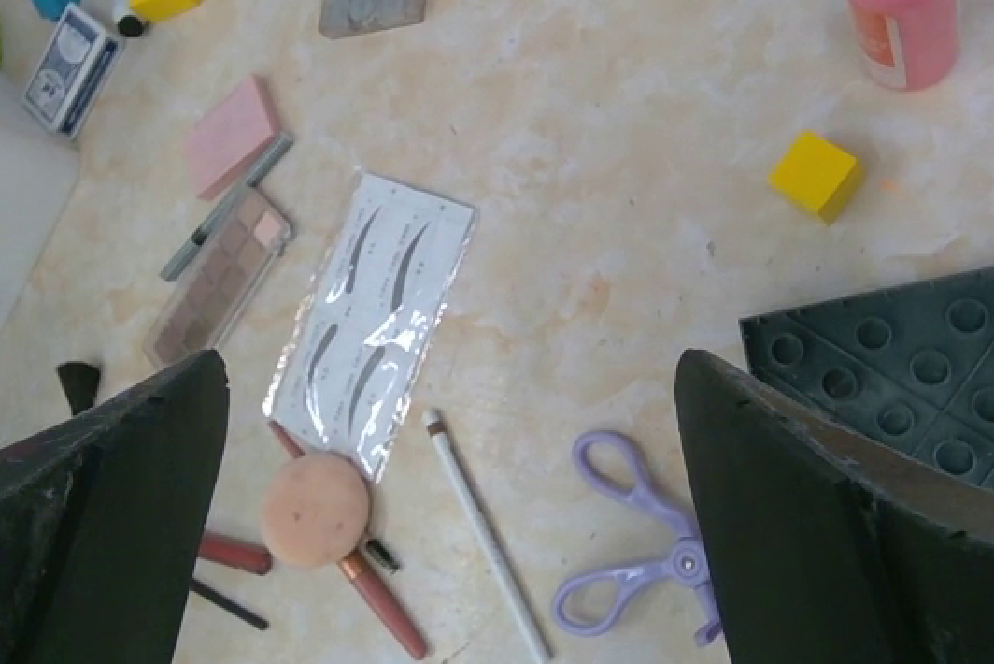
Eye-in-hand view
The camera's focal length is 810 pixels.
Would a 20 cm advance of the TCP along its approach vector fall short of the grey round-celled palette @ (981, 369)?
no

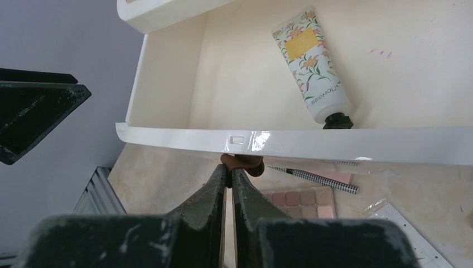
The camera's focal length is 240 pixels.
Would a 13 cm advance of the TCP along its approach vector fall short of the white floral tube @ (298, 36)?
no

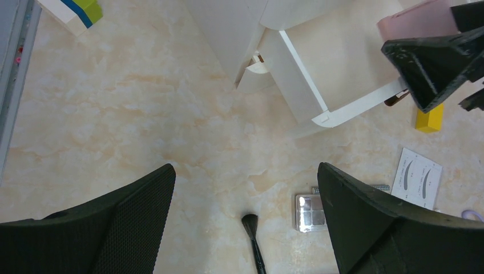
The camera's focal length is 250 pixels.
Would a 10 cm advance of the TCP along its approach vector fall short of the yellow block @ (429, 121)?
yes

